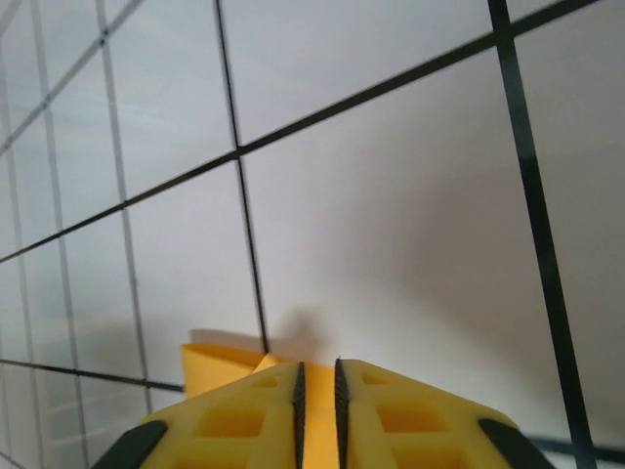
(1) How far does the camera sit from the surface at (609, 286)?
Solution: 3.3 inches
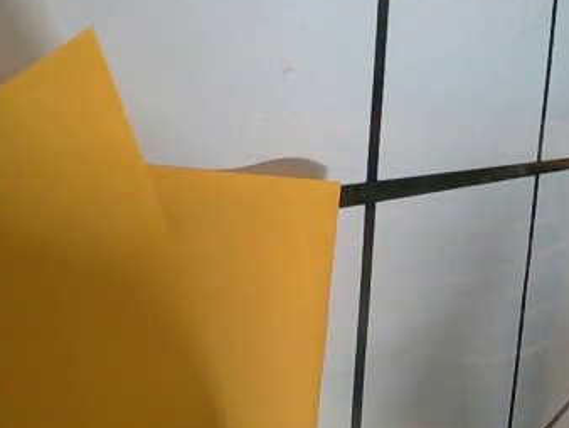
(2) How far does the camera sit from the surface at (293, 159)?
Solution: 4.1 inches
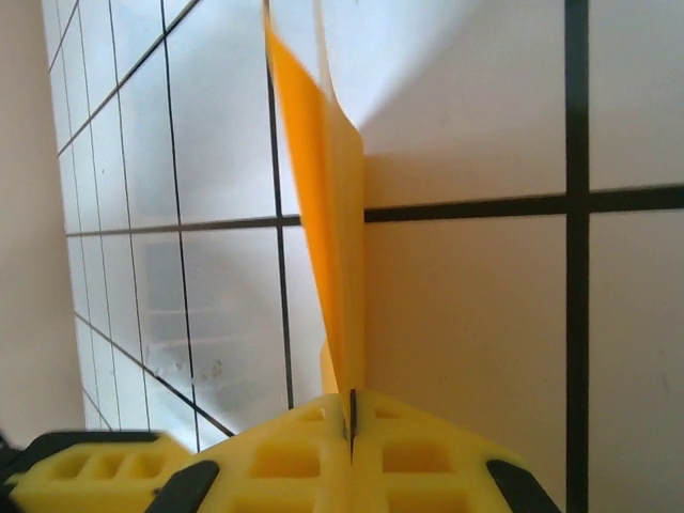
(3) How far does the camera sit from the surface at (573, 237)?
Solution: 3.0 inches
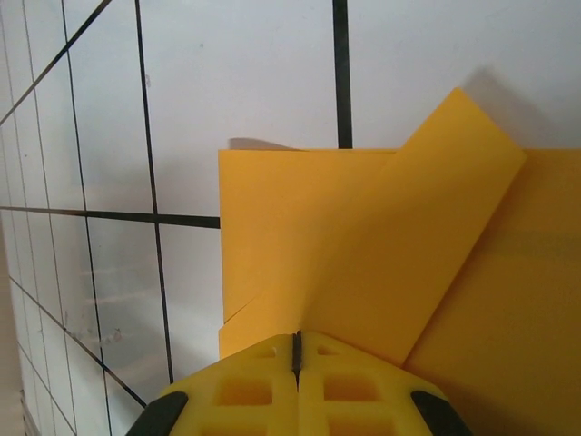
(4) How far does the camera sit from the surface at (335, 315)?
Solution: 3.3 inches
